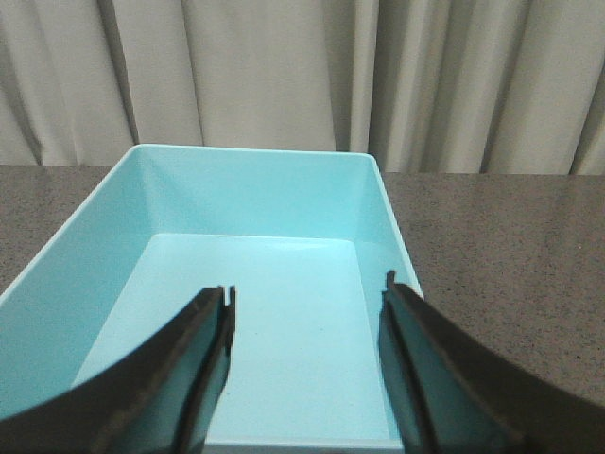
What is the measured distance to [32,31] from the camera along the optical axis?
565 mm

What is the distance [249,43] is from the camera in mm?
588

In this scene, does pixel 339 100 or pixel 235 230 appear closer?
pixel 235 230

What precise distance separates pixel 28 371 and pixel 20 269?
0.656 feet

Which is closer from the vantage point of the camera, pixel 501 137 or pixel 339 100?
pixel 339 100

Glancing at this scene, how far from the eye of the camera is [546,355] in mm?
374

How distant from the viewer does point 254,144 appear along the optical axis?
652 millimetres

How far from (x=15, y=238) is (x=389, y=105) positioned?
48.7 cm

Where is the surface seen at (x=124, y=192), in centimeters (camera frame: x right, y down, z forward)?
(-16.1, -1.2, 42.0)

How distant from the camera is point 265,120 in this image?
635 millimetres

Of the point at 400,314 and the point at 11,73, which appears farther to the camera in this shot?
the point at 11,73

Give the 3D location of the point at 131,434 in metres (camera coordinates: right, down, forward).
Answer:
(-0.023, 0.031, 0.064)

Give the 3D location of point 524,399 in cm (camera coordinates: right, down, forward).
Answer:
(3.2, 2.8, 6.7)

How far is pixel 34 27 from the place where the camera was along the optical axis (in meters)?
0.564

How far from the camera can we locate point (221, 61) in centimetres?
59.6

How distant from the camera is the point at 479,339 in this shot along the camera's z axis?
0.386 meters

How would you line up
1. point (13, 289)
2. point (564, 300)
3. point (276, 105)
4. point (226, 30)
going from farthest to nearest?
point (276, 105)
point (226, 30)
point (564, 300)
point (13, 289)

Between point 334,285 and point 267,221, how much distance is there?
4.14 inches

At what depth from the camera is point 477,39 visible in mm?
615

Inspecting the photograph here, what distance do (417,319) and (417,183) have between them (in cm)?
56.9

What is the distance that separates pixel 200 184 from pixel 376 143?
313mm

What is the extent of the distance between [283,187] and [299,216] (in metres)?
0.037

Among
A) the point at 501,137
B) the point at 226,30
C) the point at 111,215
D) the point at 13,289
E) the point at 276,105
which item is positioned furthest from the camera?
the point at 501,137
